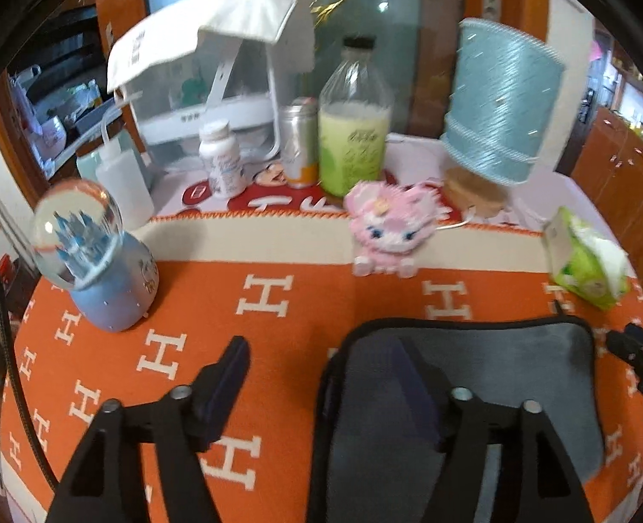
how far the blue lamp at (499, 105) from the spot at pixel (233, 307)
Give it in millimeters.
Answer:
approximately 340 mm
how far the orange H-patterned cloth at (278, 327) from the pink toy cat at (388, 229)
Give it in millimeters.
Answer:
approximately 123 mm
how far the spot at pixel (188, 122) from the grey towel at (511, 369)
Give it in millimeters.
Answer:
approximately 482 mm
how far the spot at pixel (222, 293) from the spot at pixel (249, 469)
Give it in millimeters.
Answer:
approximately 159 mm
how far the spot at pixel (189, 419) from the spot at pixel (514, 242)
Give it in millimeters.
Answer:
approximately 374 mm
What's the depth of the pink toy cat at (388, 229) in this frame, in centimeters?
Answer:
approximately 21.0 cm
